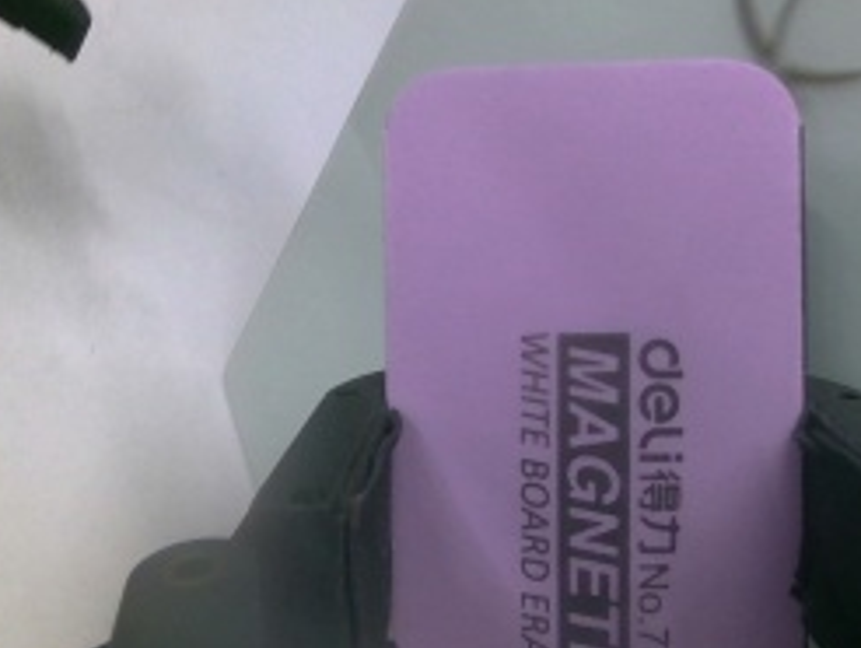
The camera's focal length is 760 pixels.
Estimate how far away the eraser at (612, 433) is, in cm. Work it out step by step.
True size ≈ 4.4 cm
Opposite edges: (403, 436), (791, 431)
Apparent size = √((791 - 403)² + (436 - 431)²) = 388 px
Depth = focal length × true size / apparent size = 760 × 4.4 / 388 = 8.6 cm
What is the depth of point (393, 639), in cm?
8.8
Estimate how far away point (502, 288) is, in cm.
8.7
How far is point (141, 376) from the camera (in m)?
0.260
